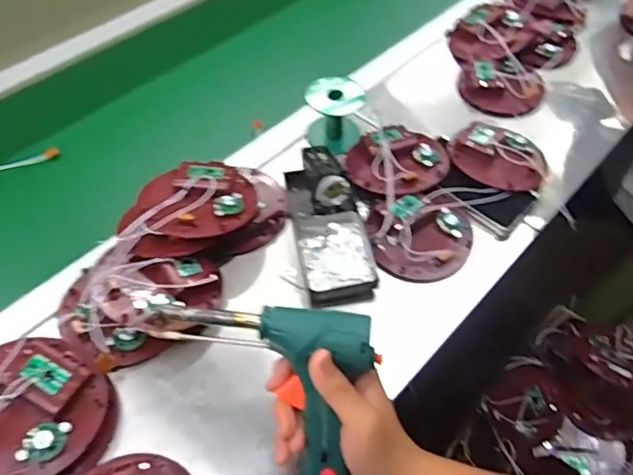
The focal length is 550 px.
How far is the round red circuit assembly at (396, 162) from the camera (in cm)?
66.1
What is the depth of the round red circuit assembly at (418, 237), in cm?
61.5
